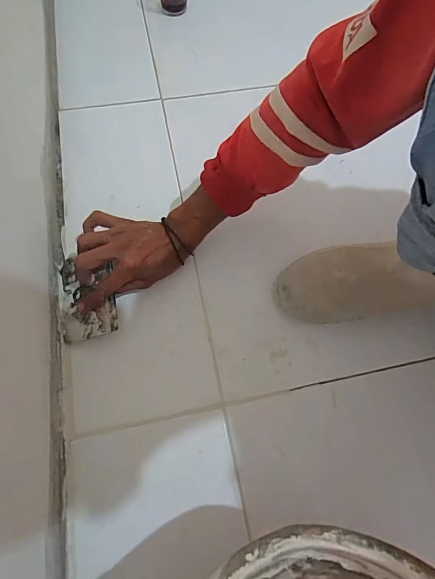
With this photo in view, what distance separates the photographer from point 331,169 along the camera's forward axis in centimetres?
61.1

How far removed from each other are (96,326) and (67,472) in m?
0.156

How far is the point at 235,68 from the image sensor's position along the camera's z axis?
120.2 cm

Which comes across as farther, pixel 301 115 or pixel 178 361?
pixel 178 361

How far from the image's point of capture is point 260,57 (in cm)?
120.7

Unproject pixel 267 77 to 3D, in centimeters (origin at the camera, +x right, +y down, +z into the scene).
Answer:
(17.7, -74.5, 126.4)

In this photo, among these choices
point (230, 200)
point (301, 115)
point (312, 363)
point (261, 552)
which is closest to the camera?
point (261, 552)

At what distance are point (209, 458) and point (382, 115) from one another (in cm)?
40.3

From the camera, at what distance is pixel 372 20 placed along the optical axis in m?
0.286

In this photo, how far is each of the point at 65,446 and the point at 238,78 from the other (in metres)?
1.212

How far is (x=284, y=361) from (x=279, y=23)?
3.678ft

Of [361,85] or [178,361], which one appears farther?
[178,361]

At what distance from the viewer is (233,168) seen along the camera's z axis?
44.5 cm

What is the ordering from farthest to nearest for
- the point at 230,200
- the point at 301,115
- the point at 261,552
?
the point at 230,200 > the point at 301,115 > the point at 261,552

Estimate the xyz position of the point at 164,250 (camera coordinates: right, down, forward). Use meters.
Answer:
(-0.067, -0.053, 0.490)

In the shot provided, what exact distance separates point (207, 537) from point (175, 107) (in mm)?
652

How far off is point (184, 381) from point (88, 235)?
8.52 inches

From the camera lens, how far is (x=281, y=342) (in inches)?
20.51

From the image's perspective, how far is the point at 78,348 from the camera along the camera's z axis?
501mm

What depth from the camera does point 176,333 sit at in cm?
51.7

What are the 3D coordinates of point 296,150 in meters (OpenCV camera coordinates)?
(0.086, -0.153, 0.404)

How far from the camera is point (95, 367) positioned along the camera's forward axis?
0.499 m
